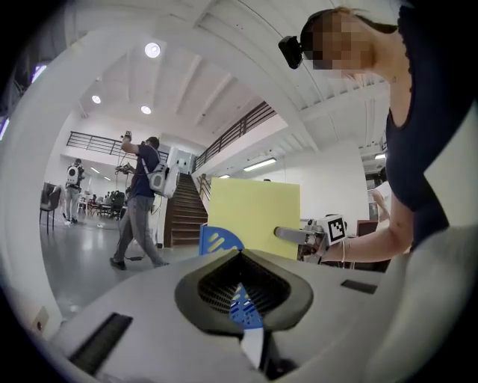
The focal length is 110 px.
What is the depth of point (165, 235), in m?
1.854
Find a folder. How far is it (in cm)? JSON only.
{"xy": [255, 218], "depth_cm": 26.4}
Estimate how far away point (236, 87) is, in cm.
393.2
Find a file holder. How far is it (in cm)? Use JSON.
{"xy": [218, 241], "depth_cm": 24.9}
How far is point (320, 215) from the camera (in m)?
2.212
